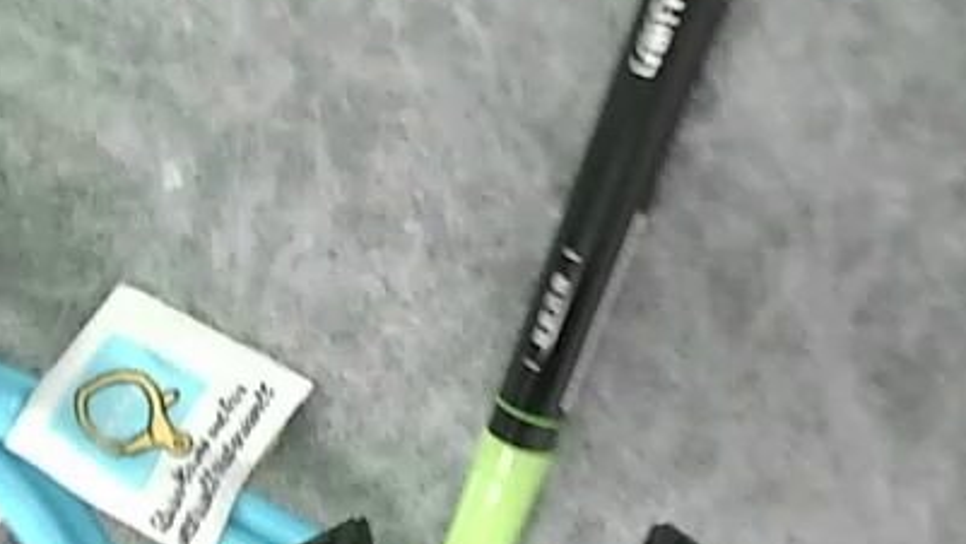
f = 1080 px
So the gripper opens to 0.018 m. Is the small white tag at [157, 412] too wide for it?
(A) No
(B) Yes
B
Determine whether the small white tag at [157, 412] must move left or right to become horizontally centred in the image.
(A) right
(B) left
A
